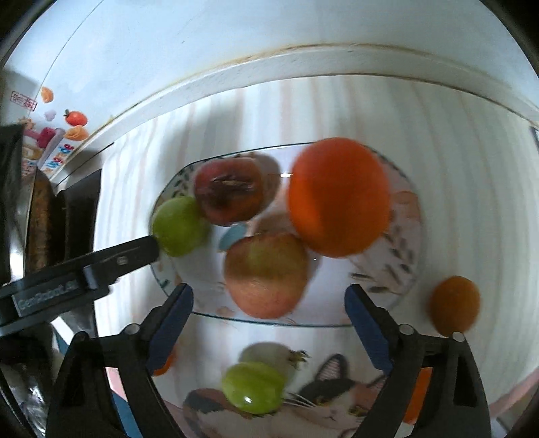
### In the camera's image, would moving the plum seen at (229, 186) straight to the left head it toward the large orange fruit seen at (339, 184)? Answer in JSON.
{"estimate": "no"}

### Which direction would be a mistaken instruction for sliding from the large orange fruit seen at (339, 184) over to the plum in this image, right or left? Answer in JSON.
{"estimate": "right"}

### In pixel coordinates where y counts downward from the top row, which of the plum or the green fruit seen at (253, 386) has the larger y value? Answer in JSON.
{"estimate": "the green fruit"}

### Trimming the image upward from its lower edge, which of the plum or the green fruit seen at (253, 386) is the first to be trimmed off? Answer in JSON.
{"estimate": "the green fruit"}

